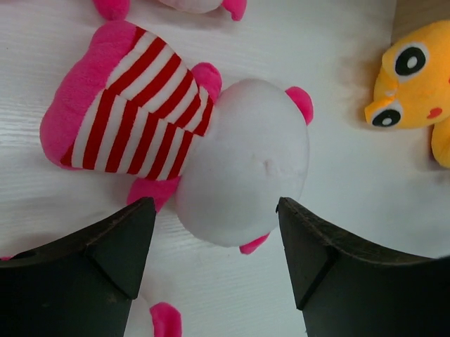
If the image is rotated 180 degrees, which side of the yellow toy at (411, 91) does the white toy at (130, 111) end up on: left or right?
right
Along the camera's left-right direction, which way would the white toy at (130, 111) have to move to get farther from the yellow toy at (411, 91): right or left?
left
